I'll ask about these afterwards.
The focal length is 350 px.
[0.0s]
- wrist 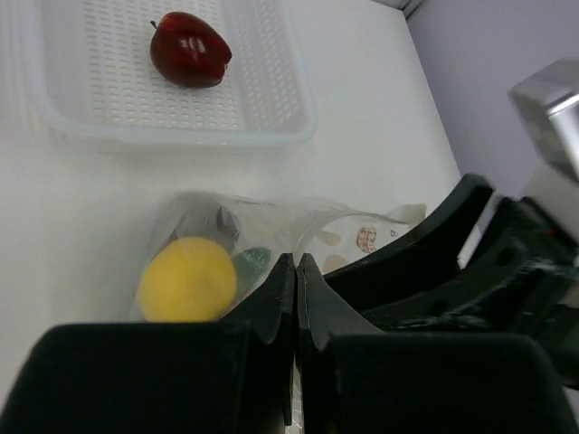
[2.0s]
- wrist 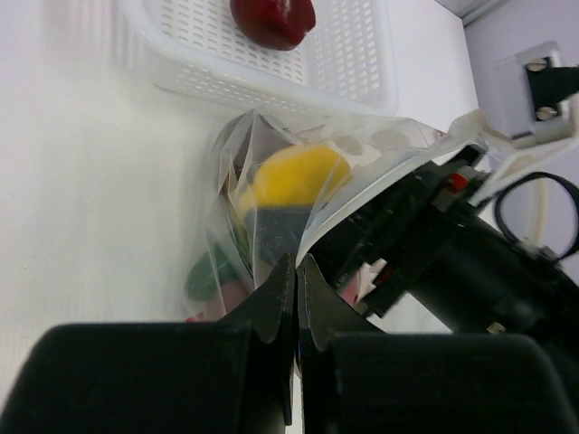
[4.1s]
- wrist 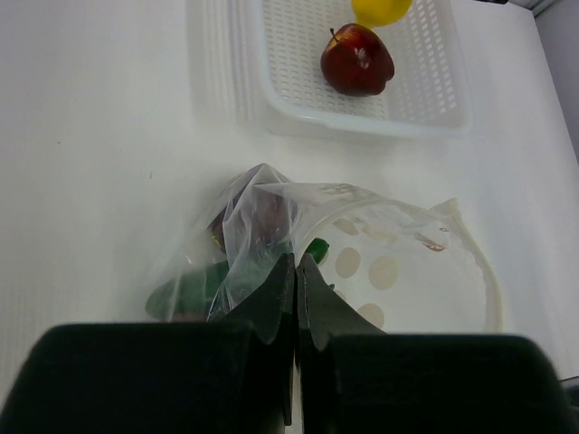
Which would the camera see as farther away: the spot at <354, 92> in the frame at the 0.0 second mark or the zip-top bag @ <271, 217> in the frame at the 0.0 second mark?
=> spot at <354, 92> in the frame at the 0.0 second mark
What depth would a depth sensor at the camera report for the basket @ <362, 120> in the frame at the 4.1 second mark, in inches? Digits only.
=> 13.5
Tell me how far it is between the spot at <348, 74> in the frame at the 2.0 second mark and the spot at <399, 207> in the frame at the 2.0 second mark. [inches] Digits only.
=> 11.6
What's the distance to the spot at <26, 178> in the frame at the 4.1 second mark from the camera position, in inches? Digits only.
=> 12.2
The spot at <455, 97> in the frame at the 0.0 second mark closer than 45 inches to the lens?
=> yes
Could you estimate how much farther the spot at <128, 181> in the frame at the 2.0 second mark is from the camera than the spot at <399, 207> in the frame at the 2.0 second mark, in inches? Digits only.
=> 5.4
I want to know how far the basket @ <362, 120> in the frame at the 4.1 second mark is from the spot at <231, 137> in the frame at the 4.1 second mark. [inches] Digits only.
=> 5.8
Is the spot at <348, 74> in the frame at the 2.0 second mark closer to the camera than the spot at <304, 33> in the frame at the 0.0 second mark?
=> yes
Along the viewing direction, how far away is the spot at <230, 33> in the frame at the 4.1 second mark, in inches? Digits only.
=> 17.0
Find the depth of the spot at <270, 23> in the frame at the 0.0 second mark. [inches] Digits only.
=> 17.4
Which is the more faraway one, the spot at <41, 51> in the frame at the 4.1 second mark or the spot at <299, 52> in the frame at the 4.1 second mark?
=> spot at <299, 52> in the frame at the 4.1 second mark
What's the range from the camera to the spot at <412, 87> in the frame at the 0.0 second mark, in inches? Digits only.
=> 27.1
